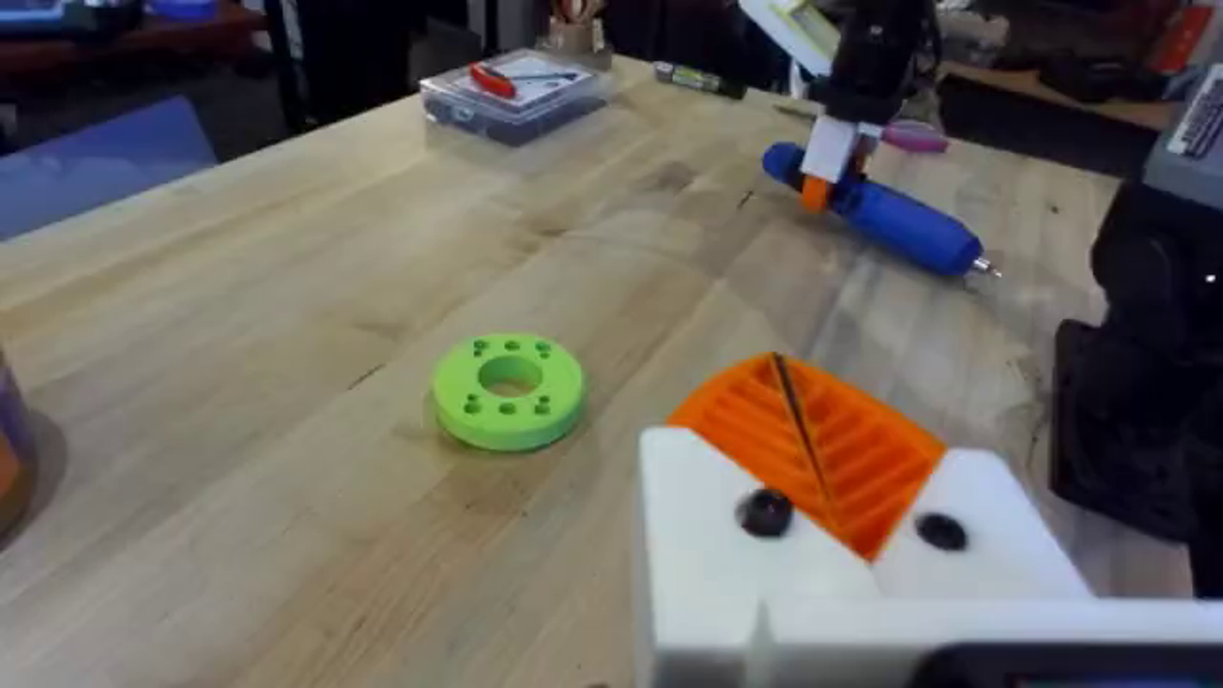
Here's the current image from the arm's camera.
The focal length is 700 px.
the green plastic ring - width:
8.6cm
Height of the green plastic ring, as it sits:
2.0cm
